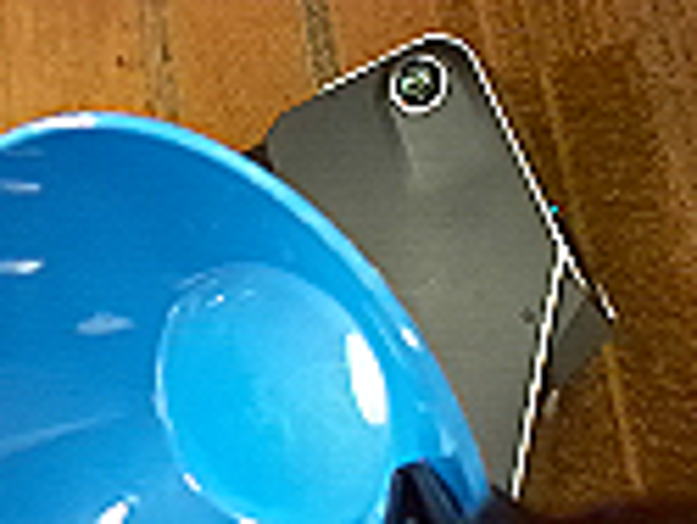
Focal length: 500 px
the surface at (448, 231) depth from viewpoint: 17 inches
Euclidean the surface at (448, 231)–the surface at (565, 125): 14 inches
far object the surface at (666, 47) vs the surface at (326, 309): The surface at (666, 47)
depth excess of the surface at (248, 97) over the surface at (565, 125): 8 inches
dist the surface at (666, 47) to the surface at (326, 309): 28 inches
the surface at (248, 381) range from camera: 7 inches
